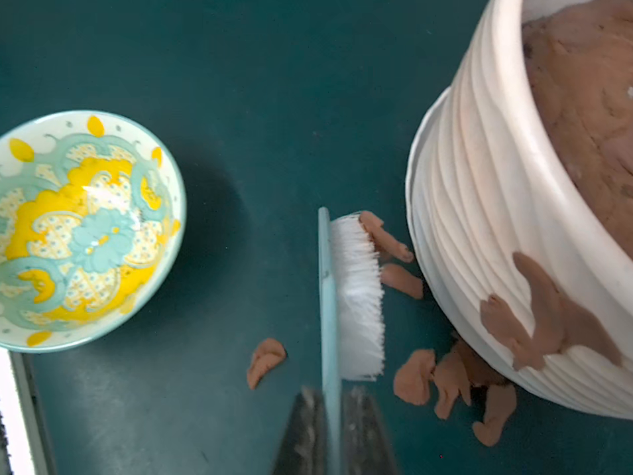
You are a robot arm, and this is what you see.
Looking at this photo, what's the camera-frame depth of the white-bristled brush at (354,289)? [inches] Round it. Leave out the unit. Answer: 4
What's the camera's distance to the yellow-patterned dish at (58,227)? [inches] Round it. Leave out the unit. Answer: 11
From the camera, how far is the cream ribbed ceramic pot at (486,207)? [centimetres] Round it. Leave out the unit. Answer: 15
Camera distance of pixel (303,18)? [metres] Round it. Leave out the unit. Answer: 0.35
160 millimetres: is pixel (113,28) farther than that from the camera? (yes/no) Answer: yes
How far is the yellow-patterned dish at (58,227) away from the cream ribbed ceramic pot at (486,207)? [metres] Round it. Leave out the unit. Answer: 0.25
